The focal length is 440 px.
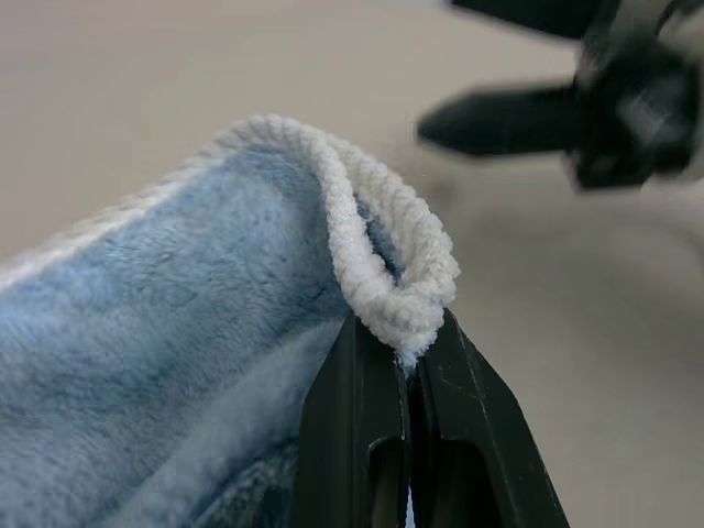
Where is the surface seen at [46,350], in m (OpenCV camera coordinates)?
(-0.067, 0.019, 0.094)

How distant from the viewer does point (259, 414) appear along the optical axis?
0.074 m

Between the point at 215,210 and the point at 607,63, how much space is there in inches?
5.84

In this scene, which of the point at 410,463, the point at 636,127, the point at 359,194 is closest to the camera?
the point at 410,463

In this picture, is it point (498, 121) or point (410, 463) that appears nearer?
point (410, 463)

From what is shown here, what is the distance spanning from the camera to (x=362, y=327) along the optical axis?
0.234 ft

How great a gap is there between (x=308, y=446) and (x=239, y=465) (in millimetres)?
18

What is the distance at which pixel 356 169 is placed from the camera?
10.0cm

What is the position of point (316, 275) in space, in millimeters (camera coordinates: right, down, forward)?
(-9, 2, 106)

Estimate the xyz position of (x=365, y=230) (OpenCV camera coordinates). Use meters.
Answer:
(0.003, -0.007, 0.089)

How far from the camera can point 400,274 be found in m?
0.079

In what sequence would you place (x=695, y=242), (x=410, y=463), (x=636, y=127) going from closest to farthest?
(x=410, y=463) → (x=636, y=127) → (x=695, y=242)

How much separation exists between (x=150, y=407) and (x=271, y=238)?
1.95 inches

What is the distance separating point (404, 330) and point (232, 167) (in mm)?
67

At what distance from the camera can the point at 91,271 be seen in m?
0.100

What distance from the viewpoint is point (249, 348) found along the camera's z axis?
10.8cm

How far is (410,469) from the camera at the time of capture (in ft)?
0.215

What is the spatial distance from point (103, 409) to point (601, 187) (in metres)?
0.183

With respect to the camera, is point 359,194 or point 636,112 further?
point 636,112

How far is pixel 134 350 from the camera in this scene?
0.102 metres

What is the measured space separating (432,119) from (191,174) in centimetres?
11.7

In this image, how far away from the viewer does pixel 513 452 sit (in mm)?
58

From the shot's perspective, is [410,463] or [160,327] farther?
[160,327]
